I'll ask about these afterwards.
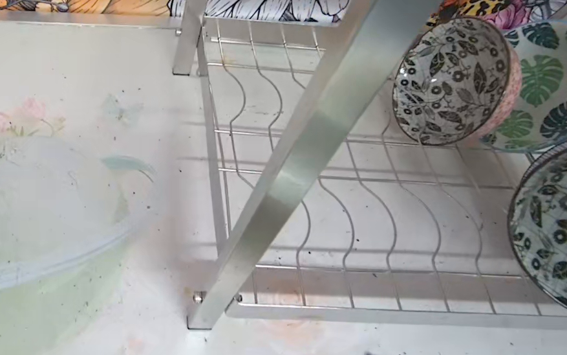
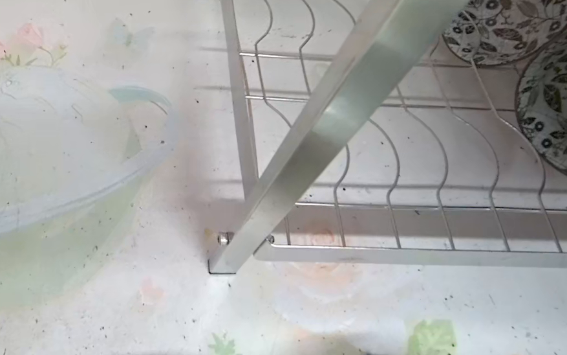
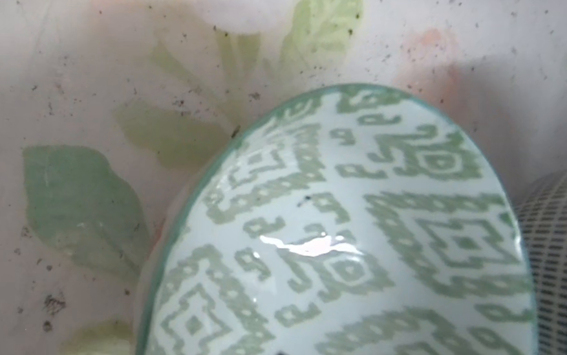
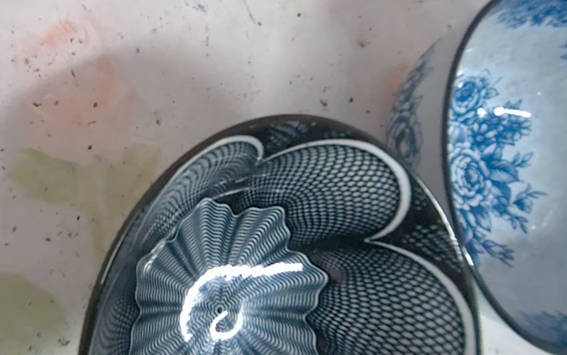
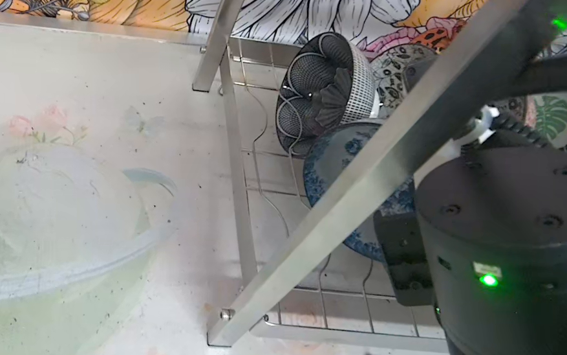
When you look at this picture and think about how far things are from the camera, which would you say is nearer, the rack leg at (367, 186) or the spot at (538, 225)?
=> spot at (538, 225)
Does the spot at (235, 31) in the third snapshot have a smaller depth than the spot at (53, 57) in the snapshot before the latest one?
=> No
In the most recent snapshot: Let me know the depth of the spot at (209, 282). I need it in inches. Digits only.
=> 15.5
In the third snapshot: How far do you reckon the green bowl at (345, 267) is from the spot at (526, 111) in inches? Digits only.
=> 5.8
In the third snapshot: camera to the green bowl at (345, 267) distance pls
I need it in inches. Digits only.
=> 6.6
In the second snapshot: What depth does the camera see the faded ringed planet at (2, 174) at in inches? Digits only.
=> 11.5
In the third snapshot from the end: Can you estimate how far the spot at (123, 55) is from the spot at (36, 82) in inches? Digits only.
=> 1.2
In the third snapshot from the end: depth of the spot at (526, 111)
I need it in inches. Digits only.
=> 10.4
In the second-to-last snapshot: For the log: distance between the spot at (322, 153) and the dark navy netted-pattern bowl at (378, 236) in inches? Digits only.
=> 1.4
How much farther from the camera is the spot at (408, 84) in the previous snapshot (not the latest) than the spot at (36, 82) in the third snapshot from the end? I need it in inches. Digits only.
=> 2.3
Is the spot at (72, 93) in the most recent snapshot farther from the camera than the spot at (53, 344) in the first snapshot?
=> Yes
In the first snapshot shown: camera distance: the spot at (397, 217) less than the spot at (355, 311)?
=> No
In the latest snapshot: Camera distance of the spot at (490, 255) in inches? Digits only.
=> 6.6
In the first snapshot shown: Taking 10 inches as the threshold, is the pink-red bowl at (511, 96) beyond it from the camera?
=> Yes
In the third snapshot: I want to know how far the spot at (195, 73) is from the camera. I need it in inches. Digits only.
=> 5.8
